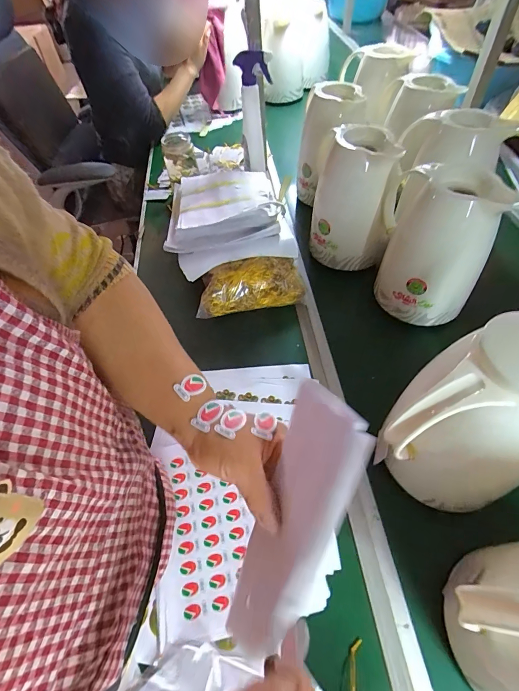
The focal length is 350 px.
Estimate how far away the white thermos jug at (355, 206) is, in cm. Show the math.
Edge pixels: (368, 124), (343, 271)
True size ≈ 28.1 cm
Size in pixels = √((368 − 343)² + (271 − 124)²) = 149 px
Distance = focal length × true size ÷ size in pixels = 350 × 28.1 ÷ 149 = 66.0 cm
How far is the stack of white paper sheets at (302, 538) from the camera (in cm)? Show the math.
Edge pixels: (339, 398), (254, 655)
True size ≈ 19.3 cm
Size in pixels = √((339 − 254)² + (655 − 398)²) = 271 px
Distance = focal length × true size ÷ size in pixels = 350 × 19.3 ÷ 271 = 24.9 cm
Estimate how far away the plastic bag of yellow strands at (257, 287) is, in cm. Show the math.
Edge pixels: (200, 297), (302, 280)
True size ≈ 19.2 cm
Size in pixels = √((302 − 200)² + (297 − 280)²) = 103 px
Distance = focal length × true size ÷ size in pixels = 350 × 19.2 ÷ 103 = 65.2 cm
